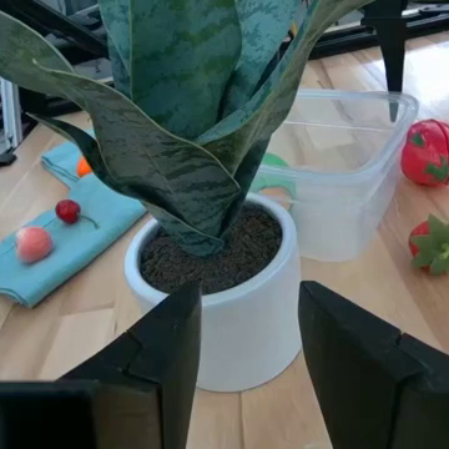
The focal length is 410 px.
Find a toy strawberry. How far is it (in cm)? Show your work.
Pixel: (433, 155)
Opposite edges: (425, 185), (442, 123)
Apparent span = sqrt((442 - 425)^2 + (185 - 123)^2) = 64 px
True span ≈ 5.0 cm
Distance from the camera = focal length * true span / apparent span = 410 * 5.0 / 64 = 32.0 cm
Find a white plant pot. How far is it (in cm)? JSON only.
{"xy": [250, 312], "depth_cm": 19.2}
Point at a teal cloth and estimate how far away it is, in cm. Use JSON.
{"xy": [25, 281], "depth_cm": 33.8}
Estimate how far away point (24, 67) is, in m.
0.13
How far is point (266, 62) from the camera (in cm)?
16.9
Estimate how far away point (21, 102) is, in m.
0.69
